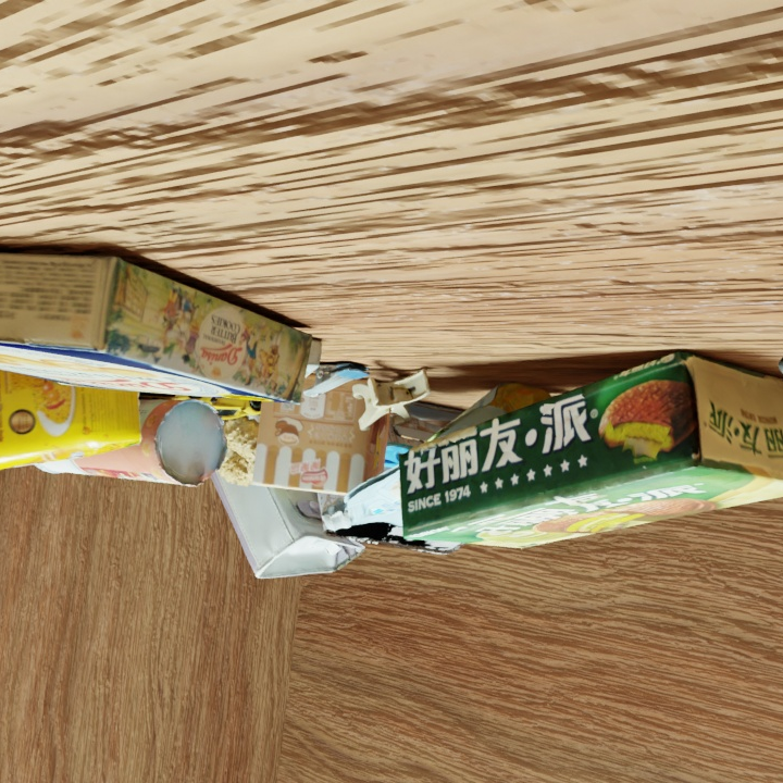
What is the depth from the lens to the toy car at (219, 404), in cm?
92.5
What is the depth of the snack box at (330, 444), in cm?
83.4
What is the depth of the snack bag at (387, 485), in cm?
75.1
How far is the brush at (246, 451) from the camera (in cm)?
93.9
